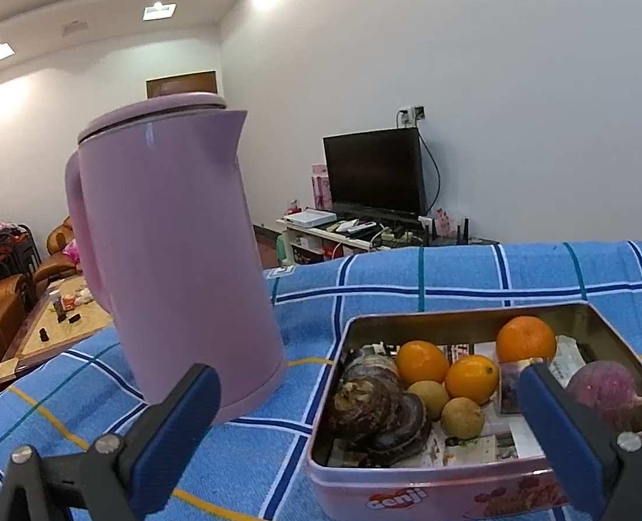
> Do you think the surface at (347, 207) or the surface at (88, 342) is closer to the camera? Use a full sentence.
Between the surface at (347, 207) and the surface at (88, 342), the lens is nearest to the surface at (88, 342).
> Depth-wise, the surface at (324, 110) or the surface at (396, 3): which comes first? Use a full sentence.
Looking at the surface at (324, 110) and the surface at (396, 3), what sits nearer the lens is the surface at (396, 3).
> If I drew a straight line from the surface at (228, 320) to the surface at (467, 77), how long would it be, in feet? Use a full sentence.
The segment joining the surface at (228, 320) and the surface at (467, 77) has a length of 5.3 feet.
